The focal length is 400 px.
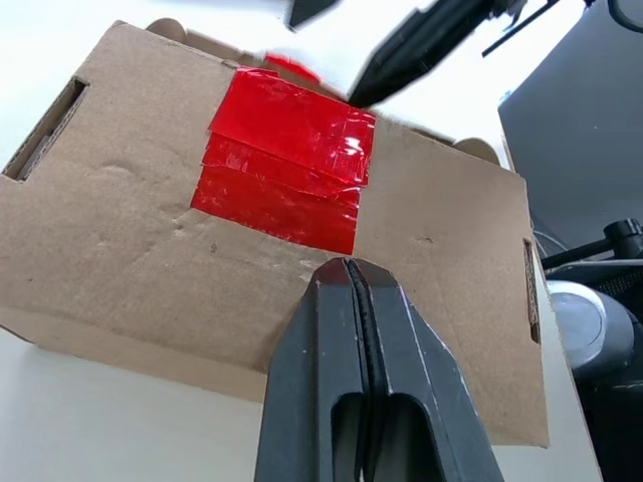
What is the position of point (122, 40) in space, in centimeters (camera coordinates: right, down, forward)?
(-6.2, -6.3, 12.2)

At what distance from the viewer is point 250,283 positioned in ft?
0.327

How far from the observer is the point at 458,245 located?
0.124 m

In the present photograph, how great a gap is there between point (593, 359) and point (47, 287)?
38.7 centimetres

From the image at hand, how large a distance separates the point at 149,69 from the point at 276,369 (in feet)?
0.333

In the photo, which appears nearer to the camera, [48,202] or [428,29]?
[48,202]

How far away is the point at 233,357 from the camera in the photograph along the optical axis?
0.295 ft

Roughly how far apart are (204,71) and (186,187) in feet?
0.142

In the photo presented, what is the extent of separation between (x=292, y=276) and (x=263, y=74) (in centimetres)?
7.1

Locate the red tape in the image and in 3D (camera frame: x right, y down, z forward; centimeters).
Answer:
(287, 160), at (-1.0, -2.5, 11.8)

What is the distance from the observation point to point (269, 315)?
3.84 inches

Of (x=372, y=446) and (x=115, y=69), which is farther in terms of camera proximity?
(x=115, y=69)

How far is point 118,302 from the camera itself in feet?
0.290

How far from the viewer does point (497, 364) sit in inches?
4.26

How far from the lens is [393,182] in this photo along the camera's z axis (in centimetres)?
12.9

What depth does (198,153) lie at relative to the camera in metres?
0.111

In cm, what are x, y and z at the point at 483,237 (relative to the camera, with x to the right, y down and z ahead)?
(5.3, -0.2, 12.9)

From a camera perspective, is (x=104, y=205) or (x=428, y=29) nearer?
(x=104, y=205)
